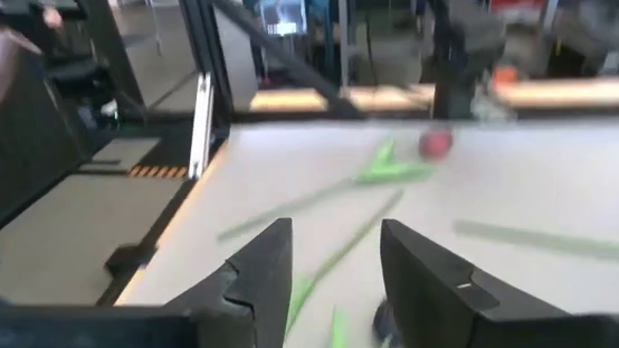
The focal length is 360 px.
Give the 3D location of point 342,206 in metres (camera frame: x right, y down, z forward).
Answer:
(0.038, 0.038, 0.422)

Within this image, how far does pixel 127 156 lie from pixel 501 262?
2367mm

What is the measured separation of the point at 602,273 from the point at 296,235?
281 mm

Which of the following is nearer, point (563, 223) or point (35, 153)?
point (563, 223)

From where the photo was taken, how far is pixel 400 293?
0.089m

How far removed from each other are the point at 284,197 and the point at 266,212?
3.1 cm

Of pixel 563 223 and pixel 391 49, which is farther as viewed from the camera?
pixel 391 49

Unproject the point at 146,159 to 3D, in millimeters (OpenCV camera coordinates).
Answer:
(-1003, -90, 2204)

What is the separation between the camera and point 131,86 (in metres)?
2.822

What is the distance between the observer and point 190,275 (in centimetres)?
35.8

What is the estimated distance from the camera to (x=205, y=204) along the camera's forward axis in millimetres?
450

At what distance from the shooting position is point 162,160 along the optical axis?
2171mm

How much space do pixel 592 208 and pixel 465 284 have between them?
411 mm

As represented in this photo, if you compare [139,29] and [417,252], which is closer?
[417,252]

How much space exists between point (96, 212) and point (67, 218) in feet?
0.471

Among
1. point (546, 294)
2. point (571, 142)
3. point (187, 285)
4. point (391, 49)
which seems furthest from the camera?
point (391, 49)

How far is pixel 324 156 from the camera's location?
1.649 feet

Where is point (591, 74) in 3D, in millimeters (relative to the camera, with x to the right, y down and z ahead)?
(1376, -485, 1756)

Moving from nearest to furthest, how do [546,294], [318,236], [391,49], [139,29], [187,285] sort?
1. [546,294]
2. [187,285]
3. [318,236]
4. [391,49]
5. [139,29]

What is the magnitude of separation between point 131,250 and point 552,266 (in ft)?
1.375

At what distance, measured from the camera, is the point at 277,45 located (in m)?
0.504

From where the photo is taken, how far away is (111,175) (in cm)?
211.5

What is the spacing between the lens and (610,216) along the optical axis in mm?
367
